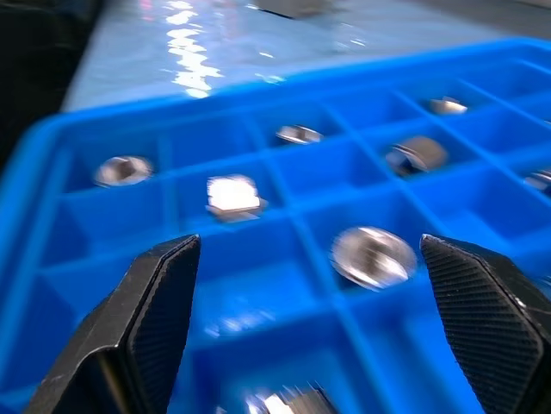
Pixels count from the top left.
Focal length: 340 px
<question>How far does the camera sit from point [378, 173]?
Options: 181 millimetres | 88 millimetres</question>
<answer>181 millimetres</answer>
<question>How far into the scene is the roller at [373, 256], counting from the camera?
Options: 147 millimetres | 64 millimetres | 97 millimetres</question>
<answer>147 millimetres</answer>
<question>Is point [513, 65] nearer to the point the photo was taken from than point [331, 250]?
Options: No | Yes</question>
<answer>No</answer>
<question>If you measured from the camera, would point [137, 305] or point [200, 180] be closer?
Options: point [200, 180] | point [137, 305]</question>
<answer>point [137, 305]</answer>
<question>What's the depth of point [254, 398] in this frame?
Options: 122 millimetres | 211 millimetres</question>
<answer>122 millimetres</answer>
